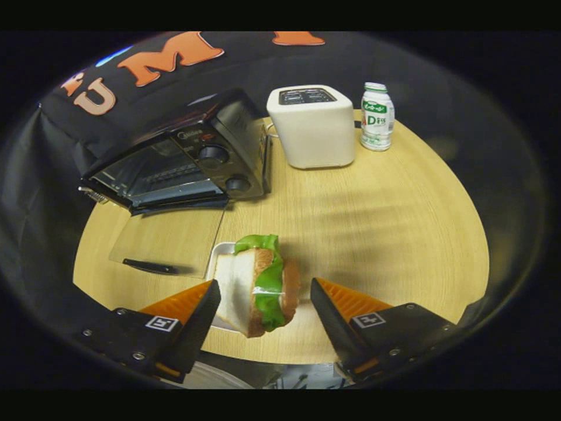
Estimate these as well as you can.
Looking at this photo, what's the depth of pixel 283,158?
Depth: 407 mm.
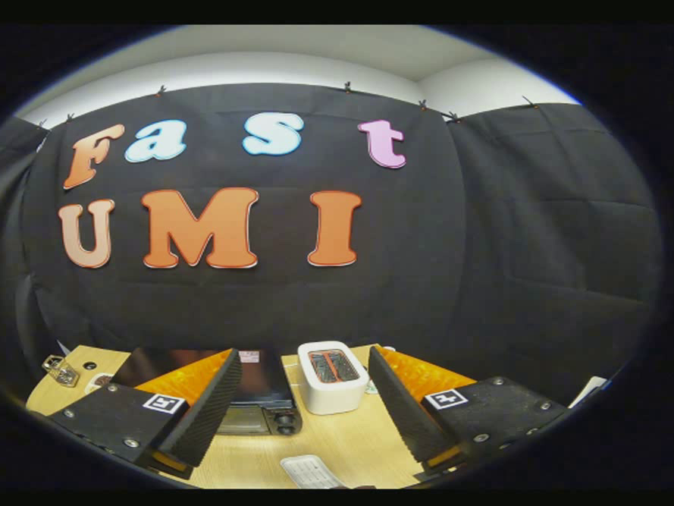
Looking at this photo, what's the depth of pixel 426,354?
Depth: 1003 mm.
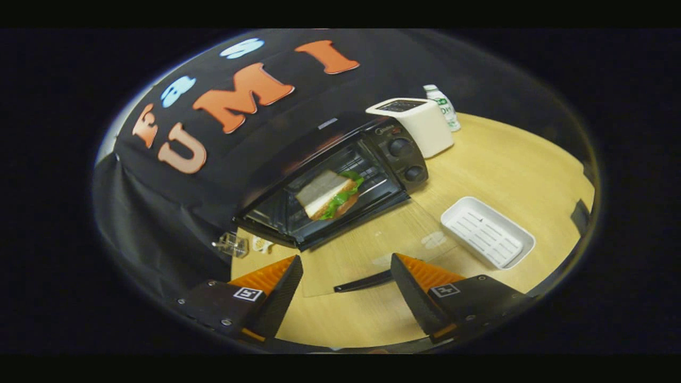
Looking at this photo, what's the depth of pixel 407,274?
Depth: 103 mm.
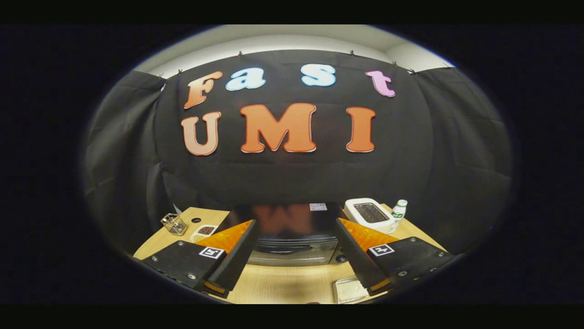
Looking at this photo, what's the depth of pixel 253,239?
Depth: 128 mm.
